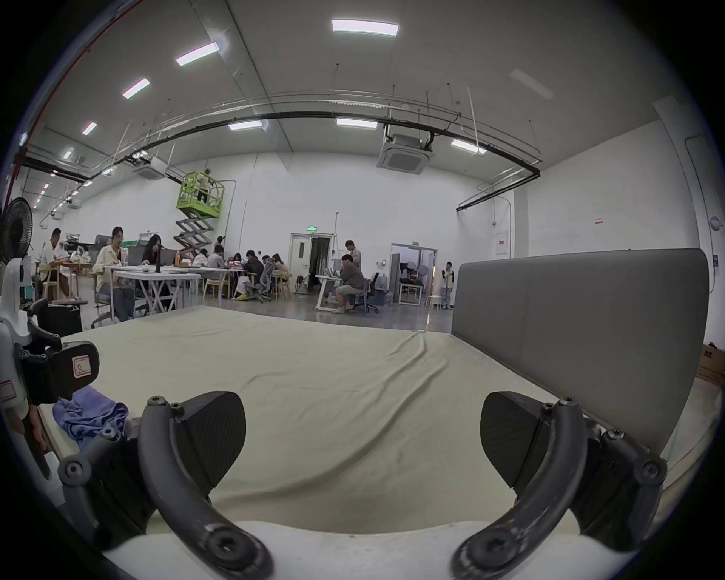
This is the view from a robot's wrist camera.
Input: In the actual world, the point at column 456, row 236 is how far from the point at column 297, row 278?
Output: 5.89 metres
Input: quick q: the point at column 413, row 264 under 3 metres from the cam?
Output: no
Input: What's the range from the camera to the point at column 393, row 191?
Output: 7.09 metres
